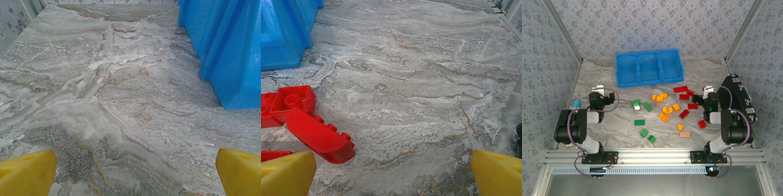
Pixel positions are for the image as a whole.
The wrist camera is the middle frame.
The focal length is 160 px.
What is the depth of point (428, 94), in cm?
19.4
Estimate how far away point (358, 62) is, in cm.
22.7
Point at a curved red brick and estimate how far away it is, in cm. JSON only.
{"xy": [320, 138], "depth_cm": 12.5}
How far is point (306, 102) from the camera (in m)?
0.156
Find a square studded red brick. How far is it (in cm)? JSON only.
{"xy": [293, 102], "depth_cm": 16.4}
